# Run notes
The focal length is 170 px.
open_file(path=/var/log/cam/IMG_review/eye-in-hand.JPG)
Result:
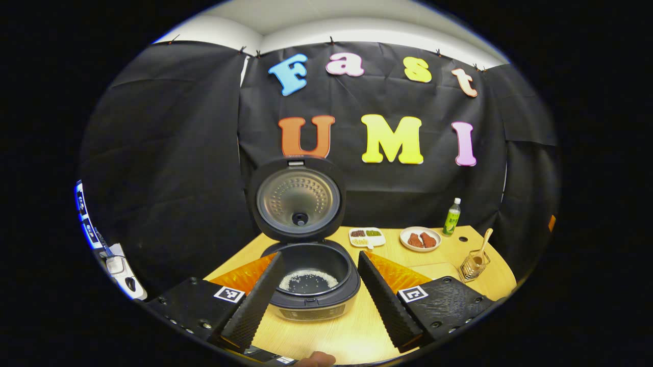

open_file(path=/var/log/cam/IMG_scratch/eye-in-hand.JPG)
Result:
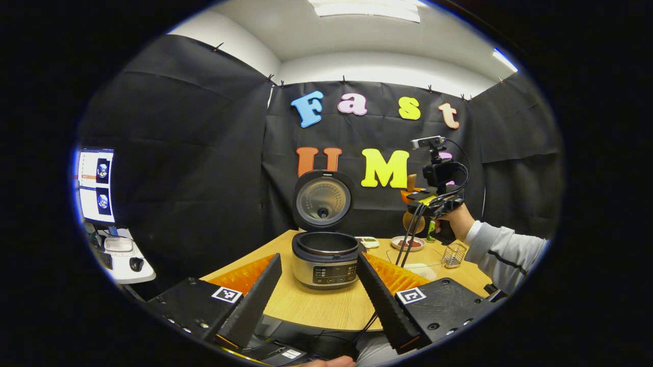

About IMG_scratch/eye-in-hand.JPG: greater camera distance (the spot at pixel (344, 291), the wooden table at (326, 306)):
spot at pixel (344, 291)
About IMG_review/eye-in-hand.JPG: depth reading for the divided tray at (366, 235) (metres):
0.633
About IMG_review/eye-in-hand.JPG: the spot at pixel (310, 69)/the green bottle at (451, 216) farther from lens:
spot at pixel (310, 69)
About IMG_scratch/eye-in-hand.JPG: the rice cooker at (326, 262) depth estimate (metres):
0.376
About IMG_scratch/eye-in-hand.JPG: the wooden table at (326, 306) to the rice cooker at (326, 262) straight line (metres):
0.148
